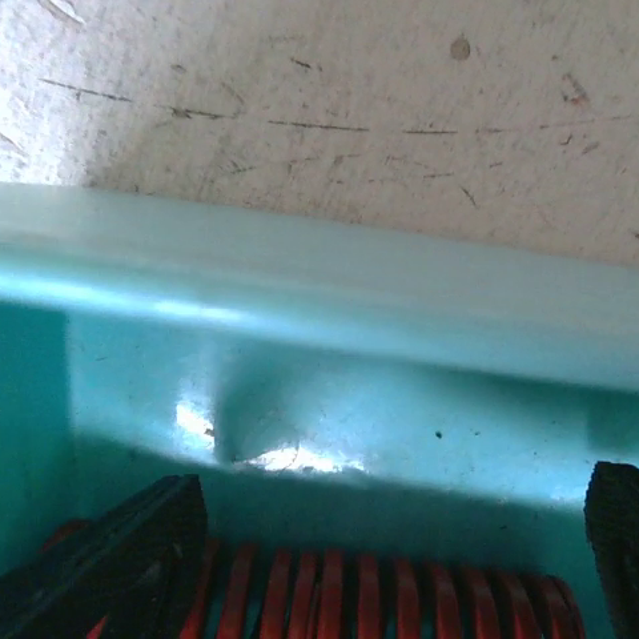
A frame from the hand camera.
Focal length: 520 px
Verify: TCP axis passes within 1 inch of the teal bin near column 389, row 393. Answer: yes
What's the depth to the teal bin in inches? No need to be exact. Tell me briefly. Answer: 4 inches or so.
